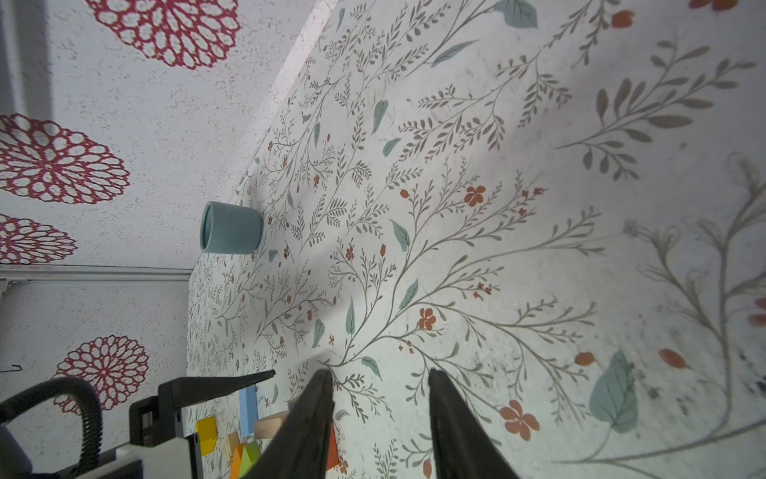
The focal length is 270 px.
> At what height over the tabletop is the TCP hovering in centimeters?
10 centimetres.
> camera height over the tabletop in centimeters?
17 centimetres.
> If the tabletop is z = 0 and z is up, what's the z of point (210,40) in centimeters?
10 centimetres.
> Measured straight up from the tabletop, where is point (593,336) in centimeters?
0 centimetres.
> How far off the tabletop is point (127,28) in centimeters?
19 centimetres.
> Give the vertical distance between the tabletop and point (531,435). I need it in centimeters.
0 centimetres.
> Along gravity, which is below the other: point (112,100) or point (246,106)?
Point (246,106).
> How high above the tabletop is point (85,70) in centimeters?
23 centimetres.
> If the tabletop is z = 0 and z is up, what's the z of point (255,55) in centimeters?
5 centimetres.
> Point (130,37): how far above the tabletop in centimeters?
19 centimetres.
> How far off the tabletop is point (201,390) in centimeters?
11 centimetres.
